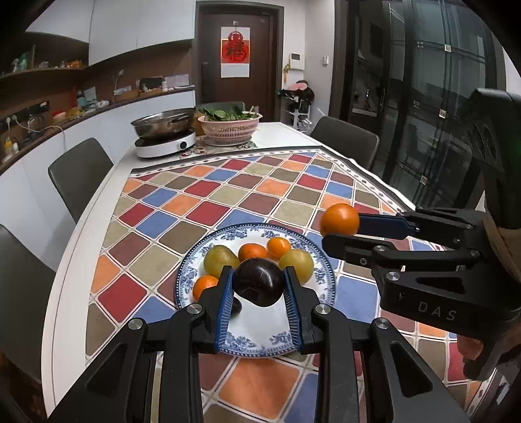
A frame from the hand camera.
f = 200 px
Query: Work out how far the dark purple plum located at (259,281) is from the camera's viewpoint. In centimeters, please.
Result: ~10.3cm
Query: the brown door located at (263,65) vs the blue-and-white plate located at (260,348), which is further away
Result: the brown door
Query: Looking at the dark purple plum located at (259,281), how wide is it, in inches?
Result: ~1.1in
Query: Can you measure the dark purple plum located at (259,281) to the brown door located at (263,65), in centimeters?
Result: ~253.8cm
